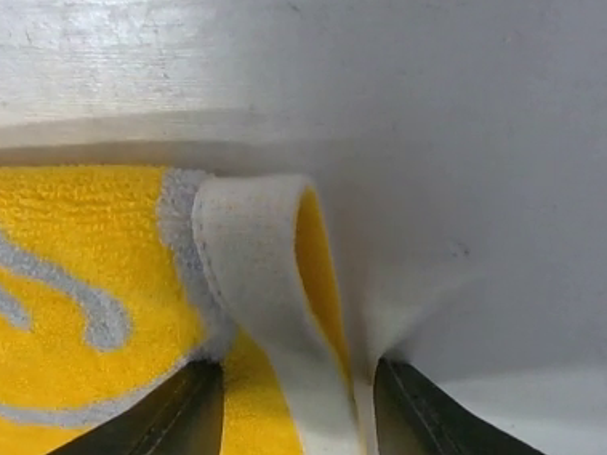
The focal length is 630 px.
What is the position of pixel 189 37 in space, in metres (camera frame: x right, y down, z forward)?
(-0.017, -0.028, 0.097)

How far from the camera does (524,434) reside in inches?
6.25

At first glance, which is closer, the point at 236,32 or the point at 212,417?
the point at 236,32

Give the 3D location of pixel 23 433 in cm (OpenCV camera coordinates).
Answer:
(-7.8, 5.7, 17.0)

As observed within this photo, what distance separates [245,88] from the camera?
102 millimetres

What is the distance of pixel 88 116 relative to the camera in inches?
4.32

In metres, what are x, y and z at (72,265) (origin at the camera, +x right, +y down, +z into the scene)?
(-0.045, 0.007, 0.122)

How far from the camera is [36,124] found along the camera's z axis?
0.112 meters

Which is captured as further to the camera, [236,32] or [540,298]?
[540,298]

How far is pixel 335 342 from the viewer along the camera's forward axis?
0.431 feet

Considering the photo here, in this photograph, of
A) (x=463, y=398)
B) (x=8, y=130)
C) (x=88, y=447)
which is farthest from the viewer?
(x=463, y=398)

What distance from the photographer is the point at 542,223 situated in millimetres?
112

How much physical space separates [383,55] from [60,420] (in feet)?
0.417

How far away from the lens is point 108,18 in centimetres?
9.7

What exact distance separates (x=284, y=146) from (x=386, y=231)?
0.025 metres

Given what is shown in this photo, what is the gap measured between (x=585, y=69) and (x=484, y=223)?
1.24 inches

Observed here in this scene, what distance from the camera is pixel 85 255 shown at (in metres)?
0.120

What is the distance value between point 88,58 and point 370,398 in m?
0.101

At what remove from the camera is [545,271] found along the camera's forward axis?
4.70 inches

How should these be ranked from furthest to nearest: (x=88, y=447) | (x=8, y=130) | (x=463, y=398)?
(x=463, y=398) → (x=8, y=130) → (x=88, y=447)

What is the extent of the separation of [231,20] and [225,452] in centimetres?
11.1

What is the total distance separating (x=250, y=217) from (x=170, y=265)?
0.021m

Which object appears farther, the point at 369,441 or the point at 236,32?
the point at 369,441
